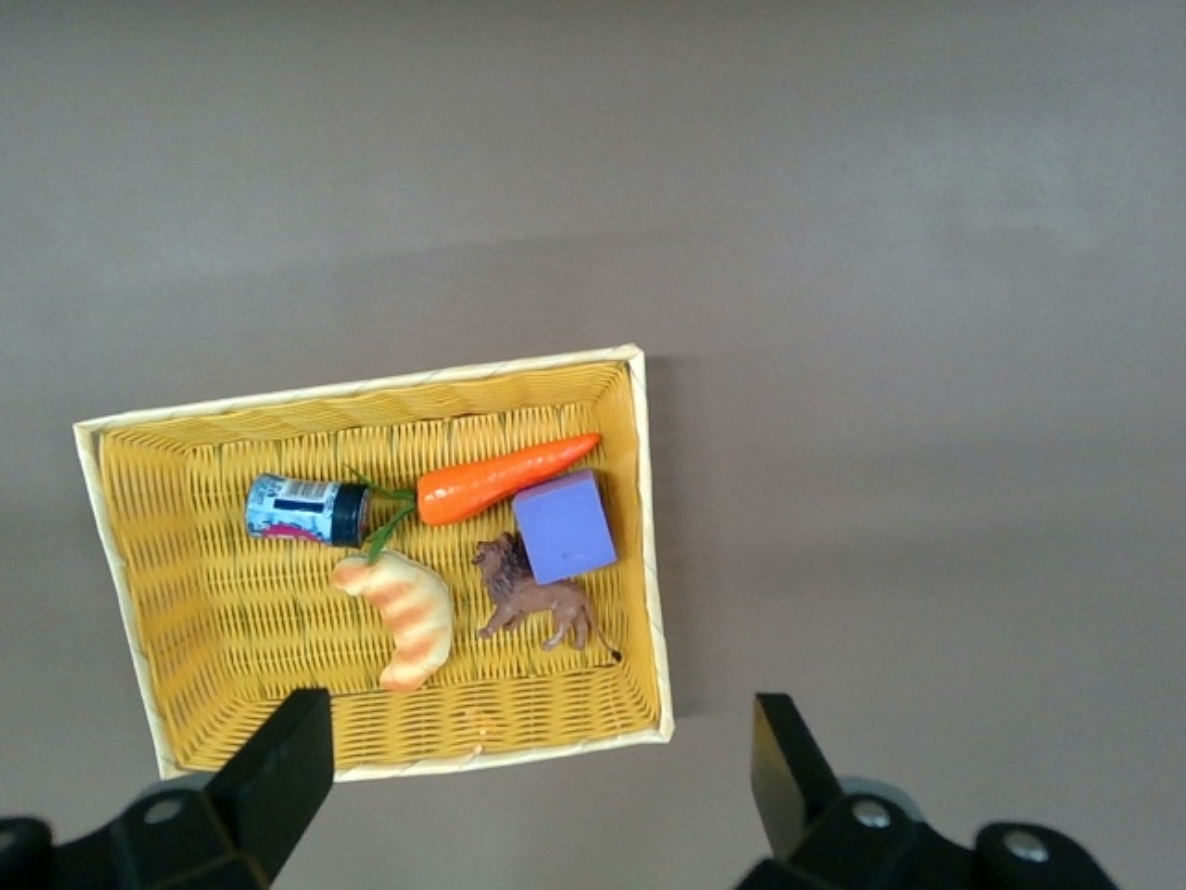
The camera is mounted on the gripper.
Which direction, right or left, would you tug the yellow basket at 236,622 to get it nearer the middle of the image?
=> right
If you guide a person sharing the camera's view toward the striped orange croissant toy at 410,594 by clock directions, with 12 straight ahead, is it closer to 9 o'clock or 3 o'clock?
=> 9 o'clock
